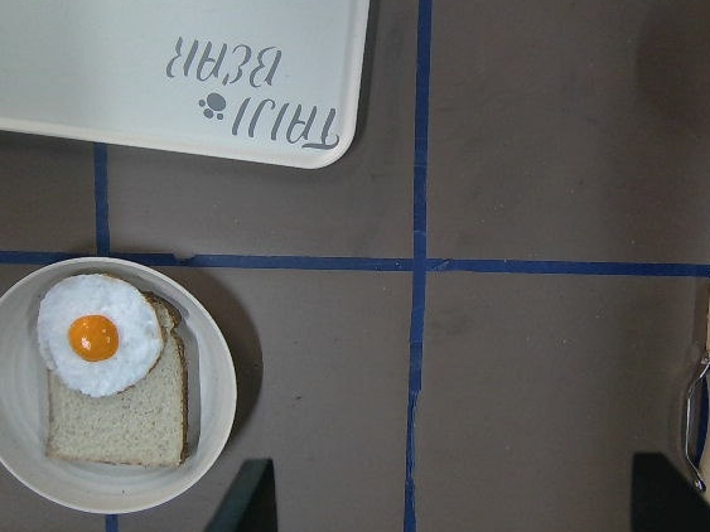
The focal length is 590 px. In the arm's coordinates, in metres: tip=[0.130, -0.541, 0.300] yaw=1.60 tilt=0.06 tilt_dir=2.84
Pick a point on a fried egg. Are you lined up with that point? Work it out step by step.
Fried egg: pixel (98, 333)
Spot straight below the gripper: (415, 310)
Error right in the image ≈ -0.233 m
Error up in the image ≈ -0.007 m
Image right, in the arm's axes = (cos(yaw), sin(yaw)) = (cos(1.60), sin(1.60)) = (-0.029, 1.000)
Image up, in the arm's axes = (-sin(yaw), cos(yaw)) = (-1.000, -0.029)
Move = error right × image right + error up × image up = -0.233 × (-0.029, 1.000) + (-0.007) × (-1.000, -0.029) = (0.014, -0.233) m
Goal = tip + move = (0.130, -0.541) + (0.014, -0.233) = (0.144, -0.774) m
Distance to move = √(0.014² + (-0.233)²) = 0.233 m
Lined up (within 0.02 m)? 0.233 ≥ 0.02, so no
